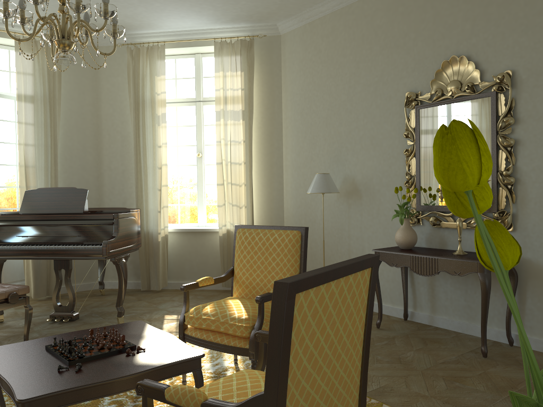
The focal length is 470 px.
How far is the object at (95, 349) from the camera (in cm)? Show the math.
Opposite edges: (45, 346), (144, 349)
Real size ~ 54.1 cm
Apparent size = sqrt((144 - 45)**2 + (349 - 346)**2) = 99 px
Depth = focal length * real size / apparent size = 470 * 54.1 / 99 = 256.8 cm
